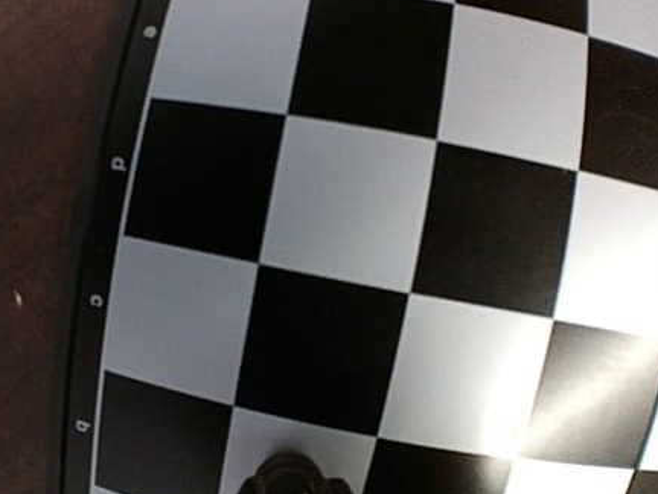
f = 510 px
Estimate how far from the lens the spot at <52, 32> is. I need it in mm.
About 126 millimeters

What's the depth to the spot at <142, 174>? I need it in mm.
About 107 millimeters

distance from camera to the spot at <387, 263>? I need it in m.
About 0.103 meters

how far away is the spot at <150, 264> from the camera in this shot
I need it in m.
About 0.107 meters

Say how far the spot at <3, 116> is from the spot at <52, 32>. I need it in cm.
About 2.9 centimeters

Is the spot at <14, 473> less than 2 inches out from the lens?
No

